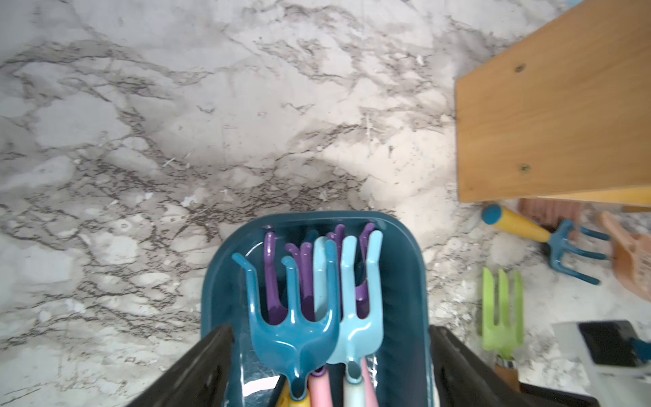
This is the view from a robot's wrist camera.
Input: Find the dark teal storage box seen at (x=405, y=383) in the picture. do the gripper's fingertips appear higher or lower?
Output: Higher
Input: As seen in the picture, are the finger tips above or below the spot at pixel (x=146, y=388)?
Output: Above
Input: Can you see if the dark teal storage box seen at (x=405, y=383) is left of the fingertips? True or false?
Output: False
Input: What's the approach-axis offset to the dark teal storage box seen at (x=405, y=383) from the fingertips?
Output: 5.2 cm
